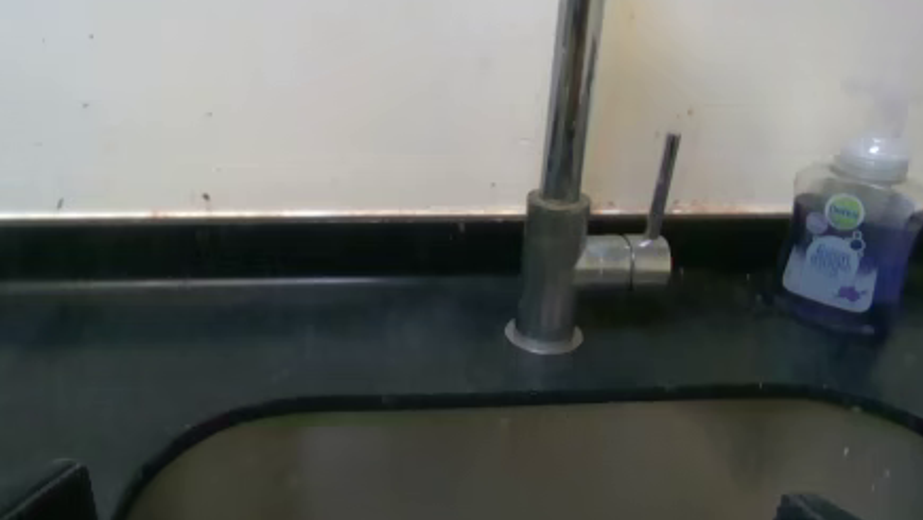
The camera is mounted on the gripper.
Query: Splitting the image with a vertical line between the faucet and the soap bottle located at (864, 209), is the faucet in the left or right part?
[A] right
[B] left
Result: B
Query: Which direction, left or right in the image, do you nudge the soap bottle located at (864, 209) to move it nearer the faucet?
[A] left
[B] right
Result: A
